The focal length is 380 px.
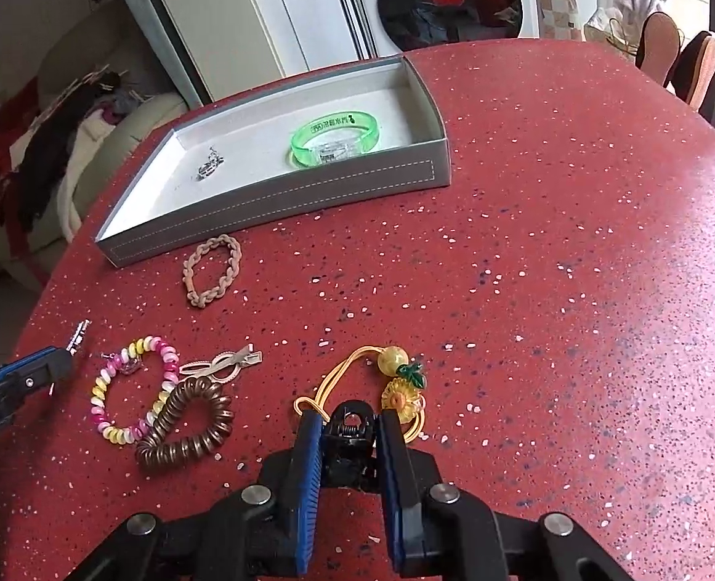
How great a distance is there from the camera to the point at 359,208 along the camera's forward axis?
9.79 inches

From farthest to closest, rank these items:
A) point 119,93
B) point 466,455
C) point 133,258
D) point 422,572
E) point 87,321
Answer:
1. point 119,93
2. point 133,258
3. point 87,321
4. point 466,455
5. point 422,572

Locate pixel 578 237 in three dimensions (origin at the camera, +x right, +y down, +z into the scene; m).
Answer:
(0.127, -0.033, 0.191)

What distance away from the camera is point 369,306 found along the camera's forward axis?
19.5 centimetres

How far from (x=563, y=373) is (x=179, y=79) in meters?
1.31

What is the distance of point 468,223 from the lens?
0.22 meters

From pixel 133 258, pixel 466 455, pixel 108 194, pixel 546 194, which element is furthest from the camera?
pixel 108 194

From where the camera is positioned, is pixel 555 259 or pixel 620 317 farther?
pixel 555 259

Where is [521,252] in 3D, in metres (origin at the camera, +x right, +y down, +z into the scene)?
(0.090, -0.022, 0.194)

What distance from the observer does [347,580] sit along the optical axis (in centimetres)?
11.4

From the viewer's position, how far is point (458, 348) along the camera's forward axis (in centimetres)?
16.8

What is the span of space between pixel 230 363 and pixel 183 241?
0.14m

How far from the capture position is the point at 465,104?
31.9 cm

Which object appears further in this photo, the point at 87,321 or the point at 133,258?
the point at 133,258

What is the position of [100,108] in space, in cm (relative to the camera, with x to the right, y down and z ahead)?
(-83.8, -63.0, 93.7)

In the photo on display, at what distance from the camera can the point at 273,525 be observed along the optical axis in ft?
0.21

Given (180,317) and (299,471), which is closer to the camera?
(299,471)

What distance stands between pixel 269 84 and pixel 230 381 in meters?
0.49

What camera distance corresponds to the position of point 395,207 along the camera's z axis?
9.51 inches

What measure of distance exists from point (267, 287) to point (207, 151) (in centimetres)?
25.2

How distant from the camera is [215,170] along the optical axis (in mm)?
340

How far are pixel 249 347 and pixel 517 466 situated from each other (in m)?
0.14

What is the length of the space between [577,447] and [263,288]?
0.19 metres
